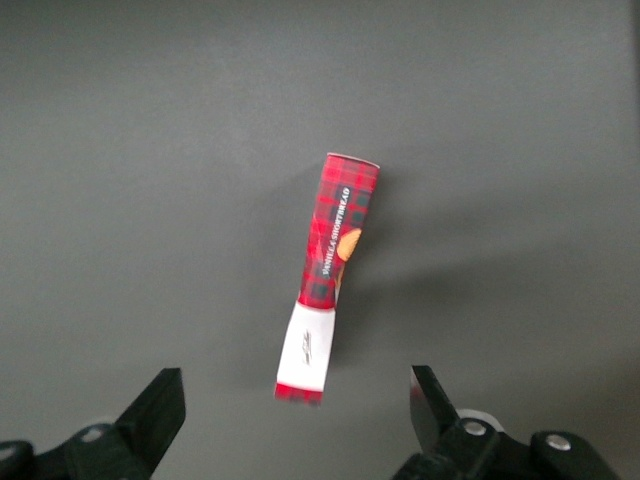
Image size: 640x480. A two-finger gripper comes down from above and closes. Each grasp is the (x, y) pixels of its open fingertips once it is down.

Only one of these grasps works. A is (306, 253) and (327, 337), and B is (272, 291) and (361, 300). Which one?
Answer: B

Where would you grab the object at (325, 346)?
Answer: [[290, 273], [351, 287]]

